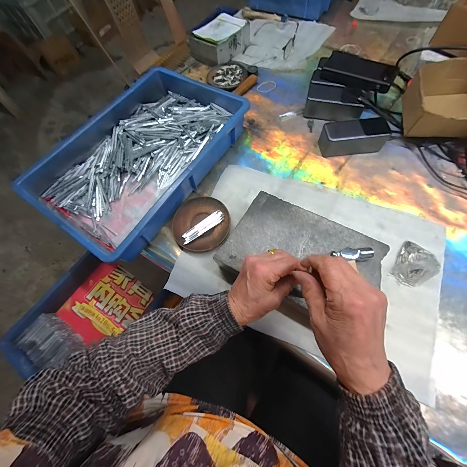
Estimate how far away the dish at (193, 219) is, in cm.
44.8
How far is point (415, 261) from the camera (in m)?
0.381
